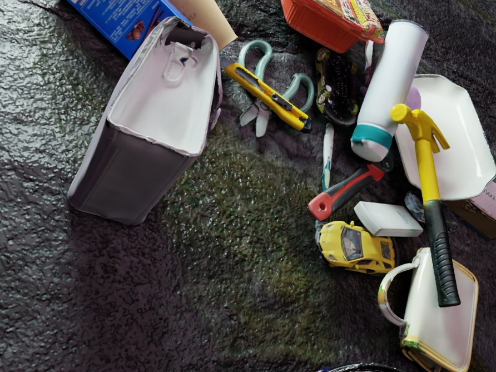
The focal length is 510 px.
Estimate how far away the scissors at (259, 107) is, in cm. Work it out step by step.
Opposite edges: (259, 39), (259, 137)
Actual span across the line of sight ≈ 14.6 cm
Span in the image = 137 - 39 = 98 px
Distance from the camera = focal length * actual span / span in the image = 510 * 14.6 / 98 = 76.0 cm
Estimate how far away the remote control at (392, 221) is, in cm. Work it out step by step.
Opposite edges: (357, 217), (419, 224)
Actual span across the line of sight ≈ 9.4 cm
Span in the image = sqrt((419 - 357)^2 + (224 - 217)^2) = 62 px
Distance from the camera = focal length * actual span / span in the image = 510 * 9.4 / 62 = 77.3 cm
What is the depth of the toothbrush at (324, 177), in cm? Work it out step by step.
Opposite edges: (330, 122), (320, 230)
Actual span across the line of sight ≈ 16.3 cm
Span in the image = sqrt((330 - 320)^2 + (230 - 122)^2) = 108 px
Distance from the camera = focal length * actual span / span in the image = 510 * 16.3 / 108 = 77.0 cm
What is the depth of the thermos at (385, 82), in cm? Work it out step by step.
Opposite edges: (412, 21), (364, 159)
Actual span across the line of sight ≈ 23.3 cm
Span in the image = sqrt((412 - 364)^2 + (159 - 21)^2) = 146 px
Distance from the camera = focal length * actual span / span in the image = 510 * 23.3 / 146 = 81.4 cm
